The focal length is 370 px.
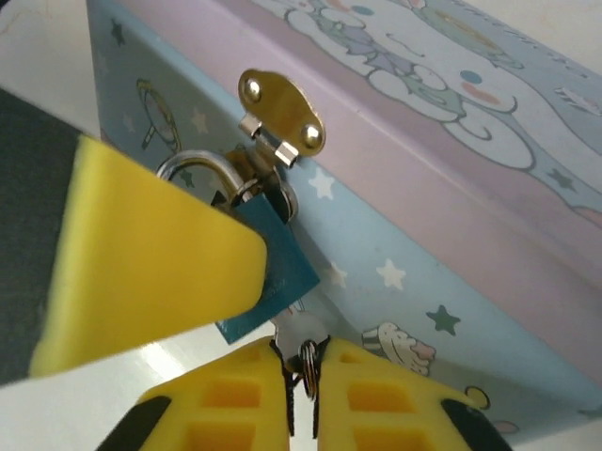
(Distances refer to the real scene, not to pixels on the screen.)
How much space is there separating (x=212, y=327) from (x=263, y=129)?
0.474ft

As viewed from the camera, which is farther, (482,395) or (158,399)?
(482,395)

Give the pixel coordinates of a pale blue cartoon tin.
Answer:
[442, 255]

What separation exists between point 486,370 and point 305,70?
0.07 m

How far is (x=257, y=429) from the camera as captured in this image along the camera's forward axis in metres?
0.06

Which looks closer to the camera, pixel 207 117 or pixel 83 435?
pixel 207 117

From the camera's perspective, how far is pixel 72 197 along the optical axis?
0.171 ft

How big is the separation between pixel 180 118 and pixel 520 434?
115 millimetres

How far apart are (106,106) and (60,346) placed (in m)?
0.10

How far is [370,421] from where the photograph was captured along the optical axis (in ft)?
0.19

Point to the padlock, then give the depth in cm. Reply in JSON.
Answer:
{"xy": [275, 268], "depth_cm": 8.4}

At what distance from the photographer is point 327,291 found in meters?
0.10

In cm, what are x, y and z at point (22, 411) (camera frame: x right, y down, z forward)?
(-15.7, 10.5, 20.8)

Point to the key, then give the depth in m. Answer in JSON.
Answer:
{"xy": [301, 335], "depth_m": 0.088}

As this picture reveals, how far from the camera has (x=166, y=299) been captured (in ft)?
0.20

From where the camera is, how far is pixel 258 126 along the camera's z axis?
8.2 centimetres

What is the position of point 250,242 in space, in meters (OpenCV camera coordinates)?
(-0.010, 0.003, 0.074)

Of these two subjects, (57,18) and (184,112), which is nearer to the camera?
(184,112)

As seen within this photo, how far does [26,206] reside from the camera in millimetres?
50

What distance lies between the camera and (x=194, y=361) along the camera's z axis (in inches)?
7.74
